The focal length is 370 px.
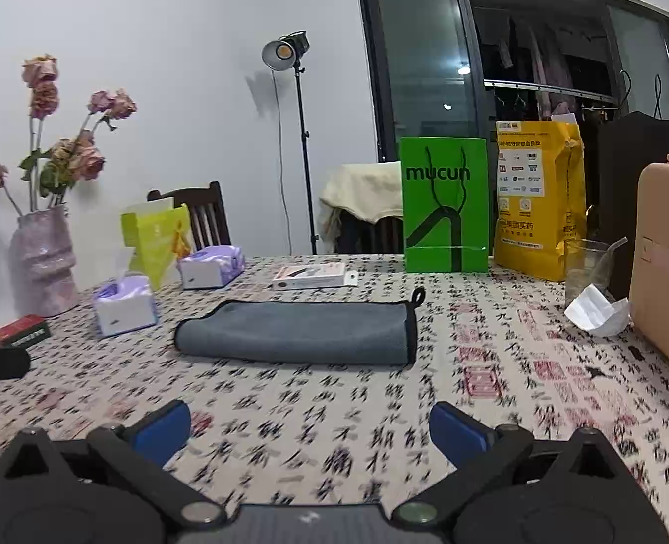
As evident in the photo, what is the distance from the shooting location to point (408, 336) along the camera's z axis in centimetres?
37.8

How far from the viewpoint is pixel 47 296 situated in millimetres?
631

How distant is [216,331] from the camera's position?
1.402ft

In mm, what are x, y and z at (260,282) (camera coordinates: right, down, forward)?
(-149, 20, 739)

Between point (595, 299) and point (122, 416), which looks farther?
point (595, 299)

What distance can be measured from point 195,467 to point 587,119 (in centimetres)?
340.6

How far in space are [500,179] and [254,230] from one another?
4.499 feet

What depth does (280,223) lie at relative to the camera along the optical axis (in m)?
2.041

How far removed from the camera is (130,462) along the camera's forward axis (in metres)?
0.061

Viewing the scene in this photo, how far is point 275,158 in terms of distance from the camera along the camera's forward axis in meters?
1.997

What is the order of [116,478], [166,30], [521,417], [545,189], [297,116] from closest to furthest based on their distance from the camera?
[116,478] → [521,417] → [545,189] → [166,30] → [297,116]

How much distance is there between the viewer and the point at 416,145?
675 millimetres

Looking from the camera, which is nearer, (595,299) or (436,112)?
(595,299)

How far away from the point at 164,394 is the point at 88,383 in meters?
0.128

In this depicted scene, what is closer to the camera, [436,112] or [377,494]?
[377,494]

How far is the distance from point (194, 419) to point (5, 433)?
0.797ft

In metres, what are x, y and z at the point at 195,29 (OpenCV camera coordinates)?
(-0.579, -1.086, 1.275)

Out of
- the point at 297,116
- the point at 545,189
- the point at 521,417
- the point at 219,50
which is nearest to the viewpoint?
the point at 521,417

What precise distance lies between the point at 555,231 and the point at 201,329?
24.61 inches

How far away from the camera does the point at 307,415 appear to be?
30.8 cm

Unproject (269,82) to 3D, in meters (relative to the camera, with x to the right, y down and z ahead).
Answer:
(-0.350, -1.088, 1.881)

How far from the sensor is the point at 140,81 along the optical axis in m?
1.021

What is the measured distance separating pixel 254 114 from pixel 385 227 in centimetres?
96.9
